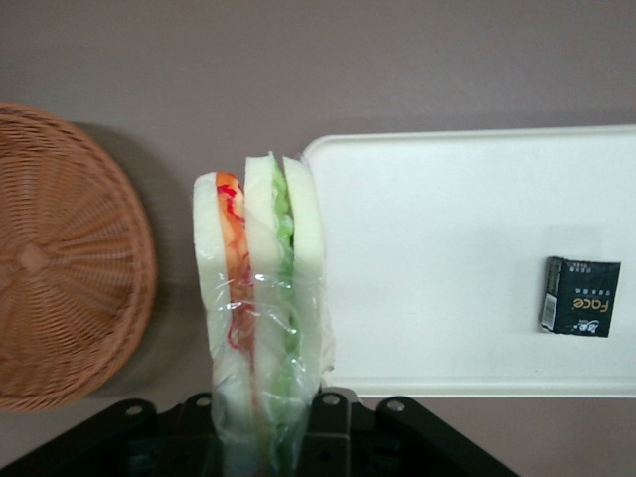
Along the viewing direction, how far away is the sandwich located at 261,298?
0.134 m.

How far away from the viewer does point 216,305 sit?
Looks like 0.134 m.

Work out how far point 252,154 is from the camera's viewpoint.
About 0.390 m from the camera.

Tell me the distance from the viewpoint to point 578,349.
Approximately 0.393 m.

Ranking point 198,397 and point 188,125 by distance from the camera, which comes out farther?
Point 188,125 sits farther back.

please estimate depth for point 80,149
About 0.343 m.

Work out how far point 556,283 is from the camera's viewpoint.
About 0.361 m.

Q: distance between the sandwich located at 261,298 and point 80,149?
Roughly 0.304 m.

